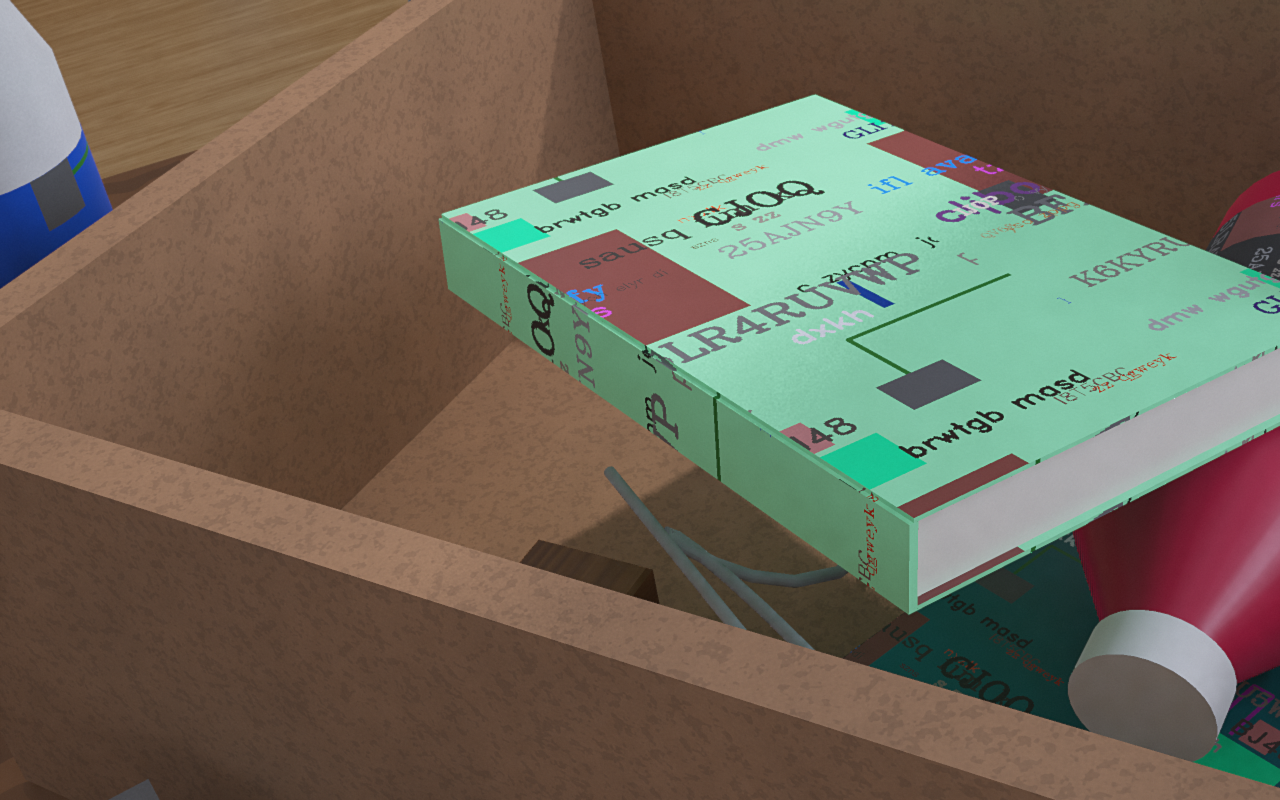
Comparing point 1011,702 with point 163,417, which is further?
point 163,417

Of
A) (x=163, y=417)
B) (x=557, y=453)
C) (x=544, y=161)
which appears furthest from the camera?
(x=544, y=161)

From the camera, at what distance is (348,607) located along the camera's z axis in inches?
12.30

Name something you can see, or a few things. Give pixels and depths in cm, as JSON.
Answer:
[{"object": "book", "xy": [880, 335], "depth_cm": 35.6}]

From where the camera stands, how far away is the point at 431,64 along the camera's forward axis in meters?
0.51

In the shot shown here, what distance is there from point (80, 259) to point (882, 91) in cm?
25.0

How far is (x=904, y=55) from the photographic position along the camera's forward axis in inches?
20.69

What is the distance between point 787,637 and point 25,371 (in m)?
0.19

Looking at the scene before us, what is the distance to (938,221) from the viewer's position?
40.2 centimetres

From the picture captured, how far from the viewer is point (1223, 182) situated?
0.49 meters

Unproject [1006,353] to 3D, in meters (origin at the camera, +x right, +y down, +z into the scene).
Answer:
(0.073, -0.009, 0.346)

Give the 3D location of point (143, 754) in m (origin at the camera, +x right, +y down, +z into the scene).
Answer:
(-0.114, 0.082, 0.399)

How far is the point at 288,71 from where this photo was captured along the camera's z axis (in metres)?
3.04

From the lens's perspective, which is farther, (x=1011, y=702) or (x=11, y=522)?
(x=1011, y=702)

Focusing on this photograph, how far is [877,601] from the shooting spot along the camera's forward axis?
0.45m

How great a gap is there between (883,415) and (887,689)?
0.08 meters

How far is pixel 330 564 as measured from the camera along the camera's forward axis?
0.31 m

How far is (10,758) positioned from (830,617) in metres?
0.22
